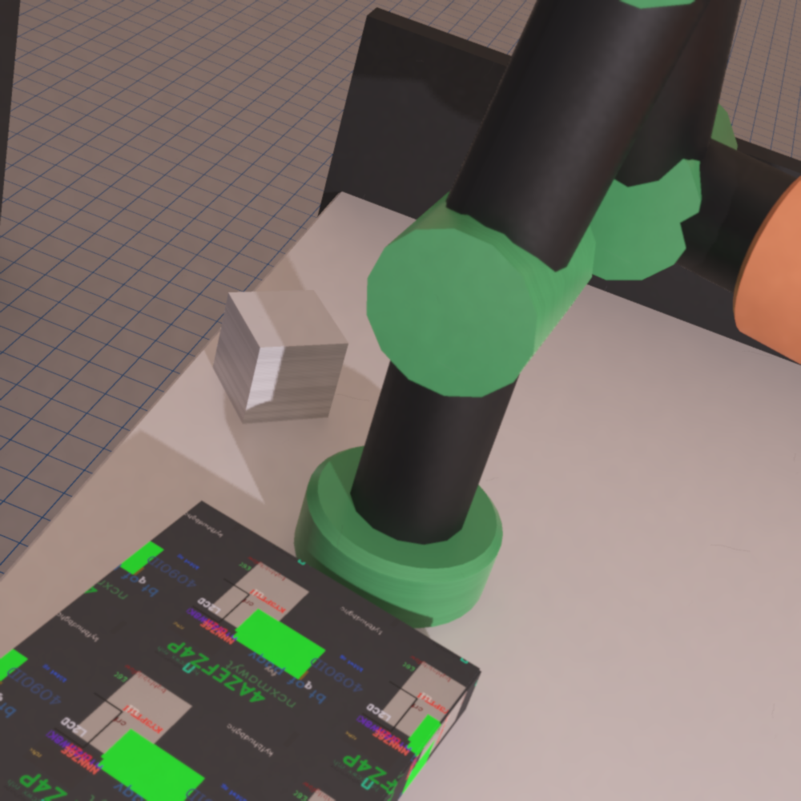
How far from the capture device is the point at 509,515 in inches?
25.27

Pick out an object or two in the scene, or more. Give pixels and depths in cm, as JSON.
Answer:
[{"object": "block", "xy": [279, 356], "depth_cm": 62.9}]

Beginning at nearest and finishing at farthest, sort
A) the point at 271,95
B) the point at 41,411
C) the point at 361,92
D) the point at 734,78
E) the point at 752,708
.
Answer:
the point at 752,708
the point at 361,92
the point at 41,411
the point at 271,95
the point at 734,78

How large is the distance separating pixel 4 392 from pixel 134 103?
0.94 m

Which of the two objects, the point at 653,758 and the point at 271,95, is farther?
the point at 271,95

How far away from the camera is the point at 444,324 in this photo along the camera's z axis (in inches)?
18.98

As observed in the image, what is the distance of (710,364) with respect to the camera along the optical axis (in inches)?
31.81

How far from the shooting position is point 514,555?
2.031 ft

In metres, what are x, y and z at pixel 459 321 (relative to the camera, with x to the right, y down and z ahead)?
(0.021, -0.028, 0.479)

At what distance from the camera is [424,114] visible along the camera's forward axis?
0.82 m

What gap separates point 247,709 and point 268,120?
222.7cm

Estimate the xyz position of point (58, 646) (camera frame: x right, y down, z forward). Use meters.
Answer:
(-0.123, 0.088, 0.478)

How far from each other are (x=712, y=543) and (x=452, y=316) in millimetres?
252

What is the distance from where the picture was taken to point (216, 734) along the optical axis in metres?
0.46

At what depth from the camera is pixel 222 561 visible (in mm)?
533

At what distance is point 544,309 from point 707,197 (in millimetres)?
93

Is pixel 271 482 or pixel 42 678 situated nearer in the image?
pixel 42 678

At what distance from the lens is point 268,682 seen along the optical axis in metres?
0.49
